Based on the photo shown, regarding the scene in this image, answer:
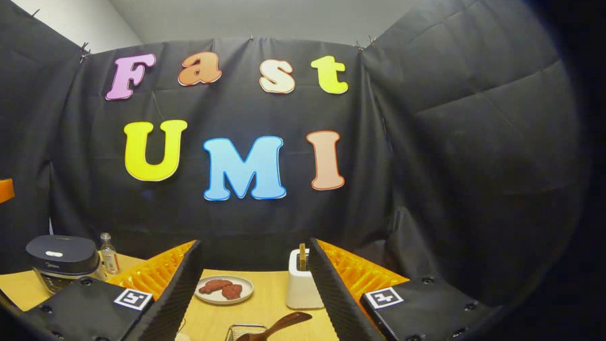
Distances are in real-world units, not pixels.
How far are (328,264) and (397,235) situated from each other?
961 millimetres

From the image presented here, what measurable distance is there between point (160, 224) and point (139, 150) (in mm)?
409

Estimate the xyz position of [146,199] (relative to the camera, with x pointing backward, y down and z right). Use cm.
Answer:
(-78.6, 17.1, -69.6)

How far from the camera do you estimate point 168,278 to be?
0.267 feet

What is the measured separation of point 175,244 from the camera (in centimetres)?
80.8

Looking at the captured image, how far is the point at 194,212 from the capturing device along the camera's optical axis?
854mm

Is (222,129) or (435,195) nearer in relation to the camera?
(435,195)

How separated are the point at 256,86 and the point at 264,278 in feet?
3.288

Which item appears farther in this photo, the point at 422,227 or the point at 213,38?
the point at 213,38

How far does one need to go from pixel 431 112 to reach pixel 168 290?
3.148 feet

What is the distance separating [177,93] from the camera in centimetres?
88.7

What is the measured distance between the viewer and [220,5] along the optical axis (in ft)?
5.646

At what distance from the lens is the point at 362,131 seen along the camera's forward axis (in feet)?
3.612

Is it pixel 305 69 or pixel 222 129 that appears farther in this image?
pixel 305 69

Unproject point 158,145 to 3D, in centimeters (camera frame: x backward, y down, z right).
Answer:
(-82.9, -12.3, -66.4)

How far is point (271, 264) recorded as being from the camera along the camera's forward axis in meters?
0.926

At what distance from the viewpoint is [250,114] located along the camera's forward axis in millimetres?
975

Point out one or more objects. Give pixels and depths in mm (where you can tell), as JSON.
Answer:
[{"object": "chopstick holder", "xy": [303, 287], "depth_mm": 489}, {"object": "wooden spoon", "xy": [271, 331]}]
